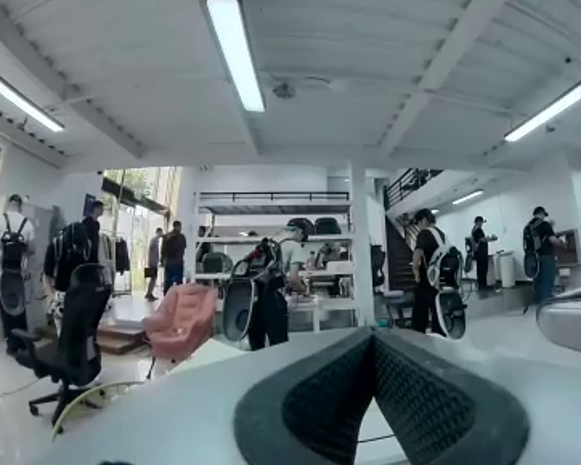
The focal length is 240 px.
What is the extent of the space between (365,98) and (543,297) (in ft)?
13.123

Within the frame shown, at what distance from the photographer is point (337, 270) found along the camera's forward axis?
2.782 meters

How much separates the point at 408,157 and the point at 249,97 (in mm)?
2535

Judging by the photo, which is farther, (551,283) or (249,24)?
(551,283)

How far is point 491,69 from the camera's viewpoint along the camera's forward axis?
1.421 metres

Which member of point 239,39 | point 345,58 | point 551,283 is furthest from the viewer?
point 551,283

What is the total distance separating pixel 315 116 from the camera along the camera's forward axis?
271.6cm

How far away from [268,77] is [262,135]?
118.5cm

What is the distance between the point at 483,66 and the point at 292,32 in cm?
173.9

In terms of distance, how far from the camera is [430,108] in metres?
2.217

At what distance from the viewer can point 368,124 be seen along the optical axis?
9.001ft

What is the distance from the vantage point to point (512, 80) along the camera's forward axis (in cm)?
144.7

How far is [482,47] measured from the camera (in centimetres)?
123.3

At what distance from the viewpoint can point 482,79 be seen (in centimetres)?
157.9

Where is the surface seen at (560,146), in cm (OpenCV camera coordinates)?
(437.0, -142.5, 221.5)

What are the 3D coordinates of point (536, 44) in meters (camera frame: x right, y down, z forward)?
(1.905, -1.607, 0.951)

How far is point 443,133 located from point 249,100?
2.570 meters

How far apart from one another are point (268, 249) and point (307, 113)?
5.560ft

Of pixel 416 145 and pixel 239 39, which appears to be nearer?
pixel 239 39

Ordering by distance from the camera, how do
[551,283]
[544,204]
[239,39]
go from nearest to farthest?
[239,39]
[551,283]
[544,204]

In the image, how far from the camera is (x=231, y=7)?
3.555 ft

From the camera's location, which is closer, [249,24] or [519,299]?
[249,24]

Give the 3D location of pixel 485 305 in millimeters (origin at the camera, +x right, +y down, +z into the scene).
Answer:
(3069, 1299, 3024)
